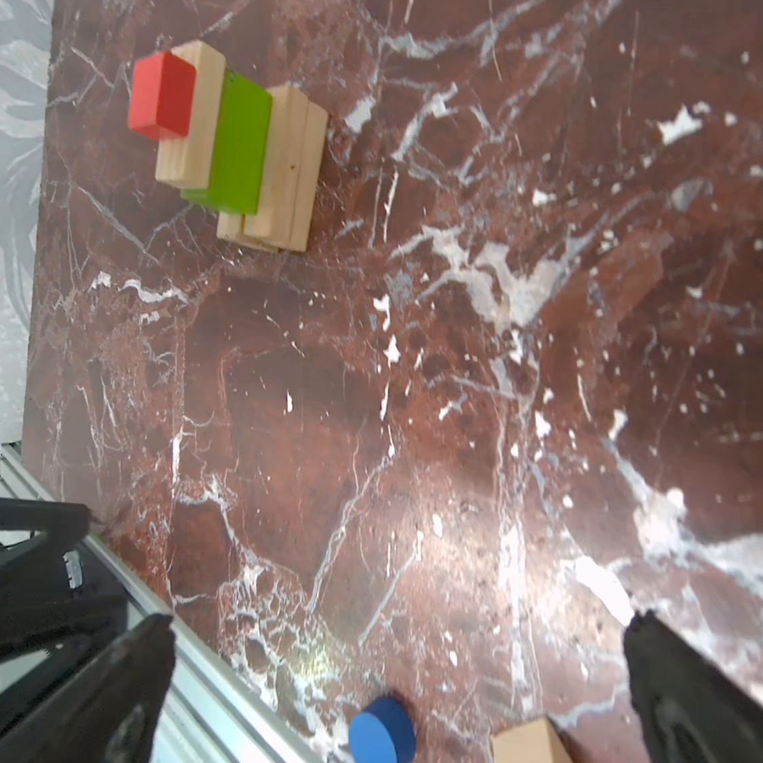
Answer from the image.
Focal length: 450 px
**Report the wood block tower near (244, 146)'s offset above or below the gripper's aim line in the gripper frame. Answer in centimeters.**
You'd move 8.1 cm up.

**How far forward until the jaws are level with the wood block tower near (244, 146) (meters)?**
Close to 0.206 m.

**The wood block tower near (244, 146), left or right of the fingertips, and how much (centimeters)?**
Looks like 7.7 cm left.

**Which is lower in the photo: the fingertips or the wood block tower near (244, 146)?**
In the photo, the fingertips appear lower than the wood block tower near (244, 146).

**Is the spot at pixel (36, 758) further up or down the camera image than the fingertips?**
The spot at pixel (36, 758) is further down in the camera image.

